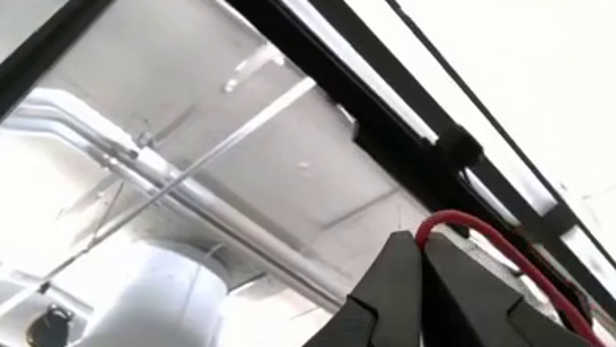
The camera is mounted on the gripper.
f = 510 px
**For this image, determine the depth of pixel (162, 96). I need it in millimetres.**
1608 millimetres.

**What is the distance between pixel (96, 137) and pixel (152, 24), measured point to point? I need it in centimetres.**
51.6 centimetres.

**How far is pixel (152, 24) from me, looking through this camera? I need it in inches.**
56.3 inches.

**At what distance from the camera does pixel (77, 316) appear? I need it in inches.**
113.3 inches.

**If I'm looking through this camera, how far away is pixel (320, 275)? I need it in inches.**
85.2 inches.

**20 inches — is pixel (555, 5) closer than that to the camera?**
No.

